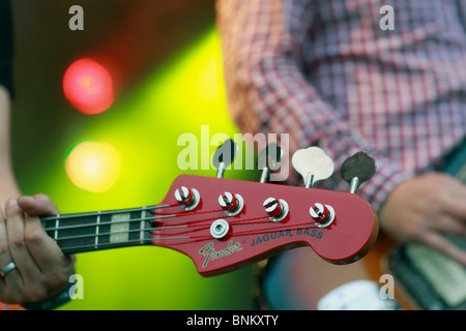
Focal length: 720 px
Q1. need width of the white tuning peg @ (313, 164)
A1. Approx. 1.6 inches

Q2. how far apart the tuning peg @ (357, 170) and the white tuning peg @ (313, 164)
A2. Approx. 1.9 inches

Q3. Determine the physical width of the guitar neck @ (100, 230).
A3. Approx. 1.6 inches

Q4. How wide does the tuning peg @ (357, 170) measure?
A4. Approx. 1.3 inches

